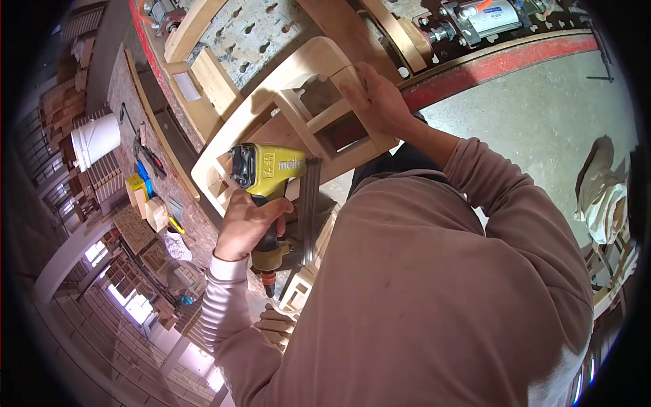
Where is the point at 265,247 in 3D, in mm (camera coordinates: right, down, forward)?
(-93, 75, 309)

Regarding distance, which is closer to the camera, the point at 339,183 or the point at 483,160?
the point at 483,160

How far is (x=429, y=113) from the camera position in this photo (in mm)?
979

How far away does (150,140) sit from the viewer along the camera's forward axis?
2.330 ft

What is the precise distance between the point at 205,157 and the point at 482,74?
66.0 centimetres

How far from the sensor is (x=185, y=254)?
1.097 meters

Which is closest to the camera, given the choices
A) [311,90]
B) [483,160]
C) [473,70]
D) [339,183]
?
[483,160]

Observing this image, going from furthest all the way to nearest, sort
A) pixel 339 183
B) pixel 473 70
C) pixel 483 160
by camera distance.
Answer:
pixel 339 183 → pixel 473 70 → pixel 483 160

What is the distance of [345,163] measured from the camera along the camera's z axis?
0.381 meters

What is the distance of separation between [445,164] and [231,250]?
13.09 inches

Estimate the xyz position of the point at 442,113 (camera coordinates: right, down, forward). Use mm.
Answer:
(648, -468, 949)

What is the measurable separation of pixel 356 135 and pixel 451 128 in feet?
2.901

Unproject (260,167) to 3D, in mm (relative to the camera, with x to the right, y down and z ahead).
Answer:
(-82, -40, 253)

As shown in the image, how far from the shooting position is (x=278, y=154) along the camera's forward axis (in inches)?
10.63

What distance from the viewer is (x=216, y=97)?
0.534 meters

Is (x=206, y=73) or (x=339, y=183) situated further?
(x=339, y=183)

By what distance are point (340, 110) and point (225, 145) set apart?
29.3cm

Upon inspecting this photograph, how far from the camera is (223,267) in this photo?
268 millimetres

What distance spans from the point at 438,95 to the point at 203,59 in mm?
669

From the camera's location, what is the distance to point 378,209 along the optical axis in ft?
0.954

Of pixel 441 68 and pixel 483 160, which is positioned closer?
pixel 483 160

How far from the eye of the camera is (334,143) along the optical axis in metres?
0.422

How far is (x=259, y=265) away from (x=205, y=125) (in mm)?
494
